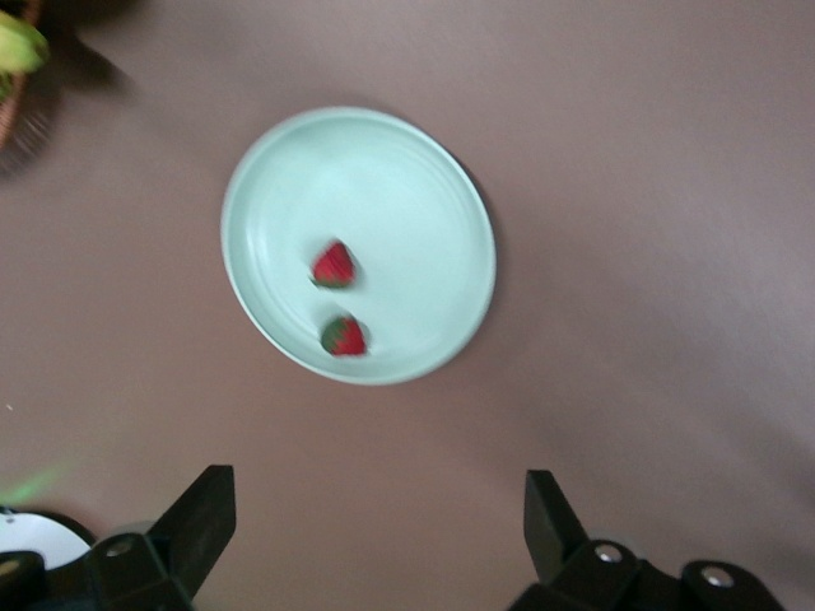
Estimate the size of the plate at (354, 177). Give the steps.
True size ~ 20.0 cm
Edge pixels: (255, 143), (460, 348)
Size in pixels = sqrt((460 - 255)**2 + (348 - 143)**2) = 290 px
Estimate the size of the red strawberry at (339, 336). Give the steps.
True size ~ 3.0 cm
Edge pixels: (322, 336), (362, 336)
Size in pixels = 362 - 322 = 40 px
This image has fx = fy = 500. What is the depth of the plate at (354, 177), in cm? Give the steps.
Distance = focal length * true size / size in pixels = 500 * 20.0 / 290 = 34.5 cm
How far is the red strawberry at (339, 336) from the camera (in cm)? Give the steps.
Distance = focal length * true size / size in pixels = 500 * 3.0 / 40 = 37.5 cm
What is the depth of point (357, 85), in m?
0.329
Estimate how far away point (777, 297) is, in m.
0.330
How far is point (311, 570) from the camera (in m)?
0.520
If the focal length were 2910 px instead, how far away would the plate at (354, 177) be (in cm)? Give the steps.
Distance = focal length * true size / size in pixels = 2910 * 20.0 / 290 = 200.7 cm
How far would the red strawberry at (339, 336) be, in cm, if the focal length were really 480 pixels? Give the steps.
Distance = focal length * true size / size in pixels = 480 * 3.0 / 40 = 36.0 cm
